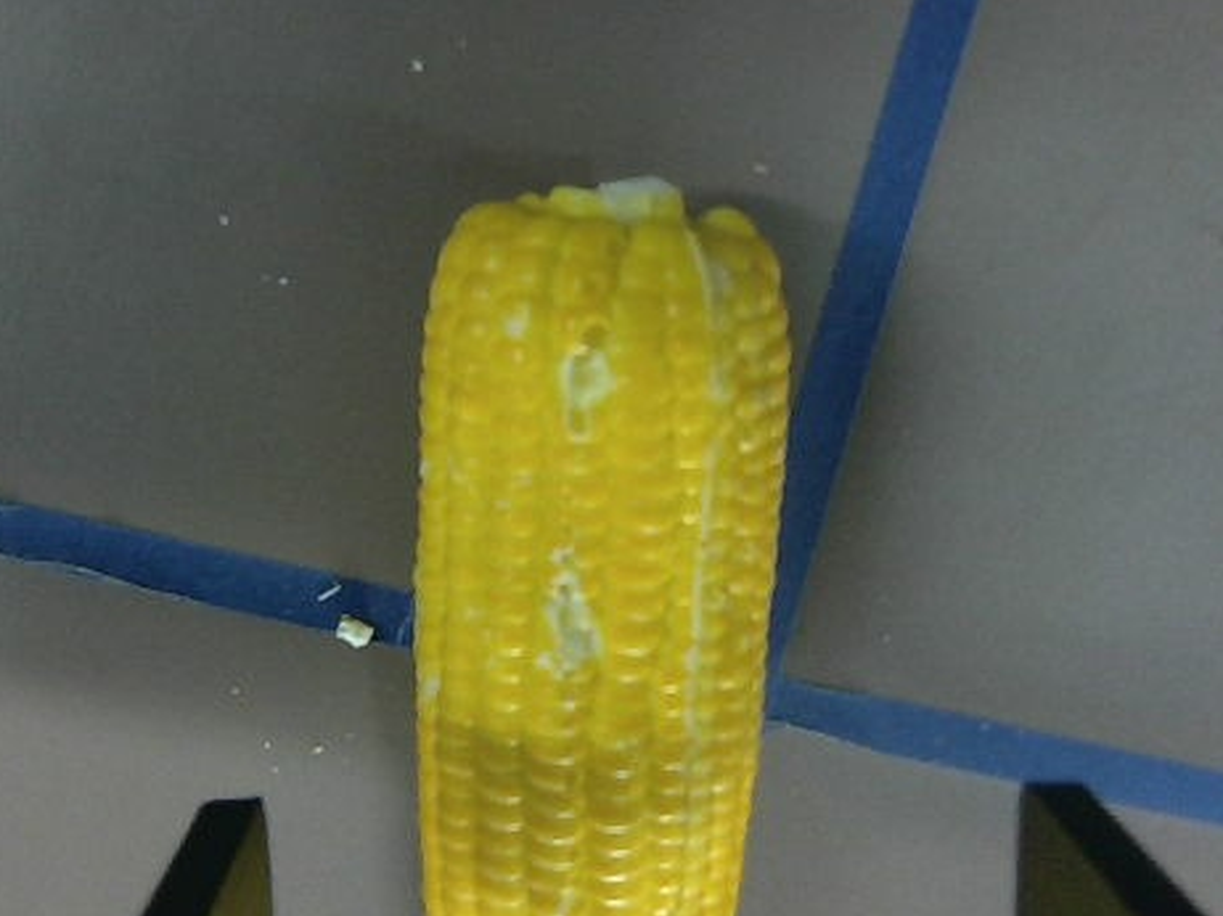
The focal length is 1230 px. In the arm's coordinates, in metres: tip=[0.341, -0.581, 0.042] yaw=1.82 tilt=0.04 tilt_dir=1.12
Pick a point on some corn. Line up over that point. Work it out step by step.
Corn: pixel (604, 332)
Spot straight below the gripper: (633, 810)
Gap right in the image ≈ -0.003 m
Gap up in the image ≈ 0.064 m
Image right, in the arm's axes = (cos(yaw), sin(yaw)) = (cos(1.82), sin(1.82)) = (-0.247, 0.969)
Image up, in the arm's axes = (-sin(yaw), cos(yaw)) = (-0.969, -0.247)
Move = gap right · image right + gap up · image up = -0.003 · (-0.247, 0.969) + 0.064 · (-0.969, -0.247) = (-0.061, -0.019) m
New position = tip + move = (0.341, -0.581) + (-0.061, -0.019) = (0.280, -0.600) m
Distance to move = √((-0.061)² + (-0.019)²) = 0.064 m
Lined up before the move (within 0.02 m)? 0.064 ≥ 0.02, so no
